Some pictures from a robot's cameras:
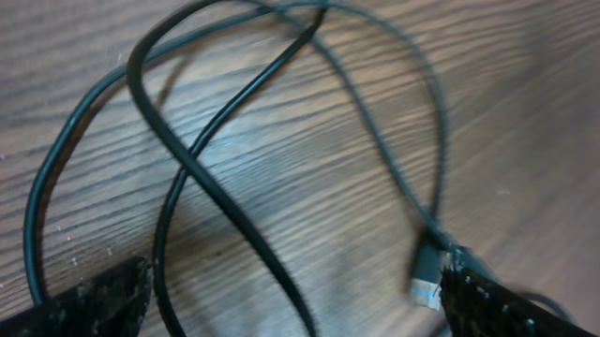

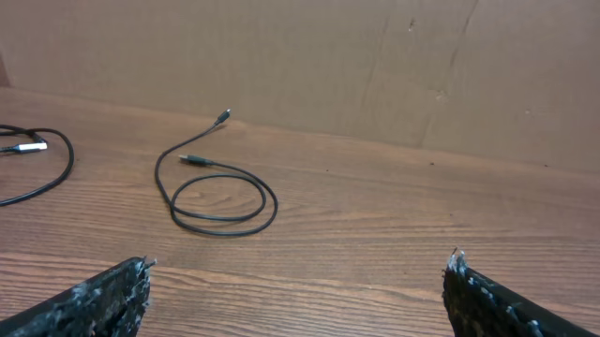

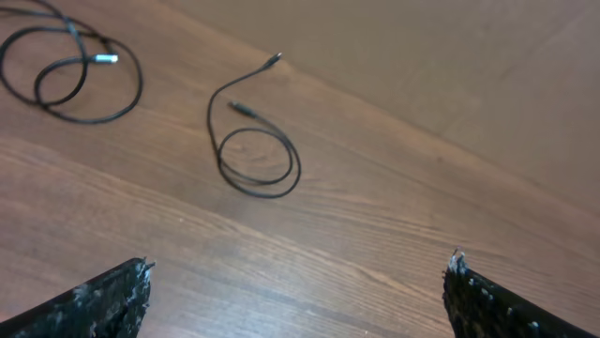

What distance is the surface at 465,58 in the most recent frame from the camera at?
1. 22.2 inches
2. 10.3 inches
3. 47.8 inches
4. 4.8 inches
1

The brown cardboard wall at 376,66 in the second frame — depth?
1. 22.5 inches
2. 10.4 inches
1

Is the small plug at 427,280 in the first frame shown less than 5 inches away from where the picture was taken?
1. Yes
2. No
2

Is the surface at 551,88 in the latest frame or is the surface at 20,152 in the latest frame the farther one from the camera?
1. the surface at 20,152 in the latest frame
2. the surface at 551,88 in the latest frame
2

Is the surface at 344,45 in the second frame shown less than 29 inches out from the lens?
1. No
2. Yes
2

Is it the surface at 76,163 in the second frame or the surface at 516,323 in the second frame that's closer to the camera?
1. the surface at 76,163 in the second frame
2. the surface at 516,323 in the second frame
2

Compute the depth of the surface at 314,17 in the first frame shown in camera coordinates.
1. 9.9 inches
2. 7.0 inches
2

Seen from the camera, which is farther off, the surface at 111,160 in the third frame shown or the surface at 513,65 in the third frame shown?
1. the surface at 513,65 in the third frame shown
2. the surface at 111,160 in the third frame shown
1

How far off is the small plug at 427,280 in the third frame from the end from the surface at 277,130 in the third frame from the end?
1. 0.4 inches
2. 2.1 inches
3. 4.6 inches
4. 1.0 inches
3

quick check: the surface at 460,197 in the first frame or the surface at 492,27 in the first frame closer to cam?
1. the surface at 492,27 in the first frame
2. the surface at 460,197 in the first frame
2

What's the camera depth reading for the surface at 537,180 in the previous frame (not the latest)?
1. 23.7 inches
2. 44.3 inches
1

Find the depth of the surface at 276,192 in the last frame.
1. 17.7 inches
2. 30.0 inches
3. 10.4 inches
1

